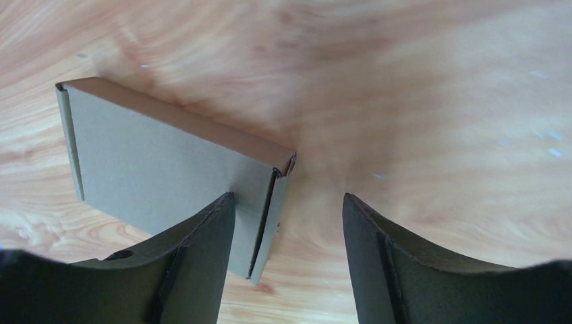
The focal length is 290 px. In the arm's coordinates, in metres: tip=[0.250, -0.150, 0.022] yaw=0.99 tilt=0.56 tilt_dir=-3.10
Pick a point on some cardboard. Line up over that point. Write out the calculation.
Cardboard: at (160, 158)
Where the gripper would land: (297, 185)
Offset right in the image ≈ -0.070 m
Offset up in the image ≈ 0.014 m
Image right, in the arm's axes = (cos(yaw), sin(yaw)) = (cos(0.99), sin(0.99)) = (0.549, 0.836)
Image up, in the arm's axes = (-sin(yaw), cos(yaw)) = (-0.836, 0.549)
Move = offset right × image right + offset up × image up = -0.070 × (0.549, 0.836) + 0.014 × (-0.836, 0.549) = (-0.050, -0.051) m
New position = tip + move = (0.250, -0.150) + (-0.050, -0.051) = (0.200, -0.201) m
Length of the move = √((-0.050)² + (-0.051)²) = 0.071 m
Lined up before the move (within 0.02 m)? 0.071 ≥ 0.02, so no
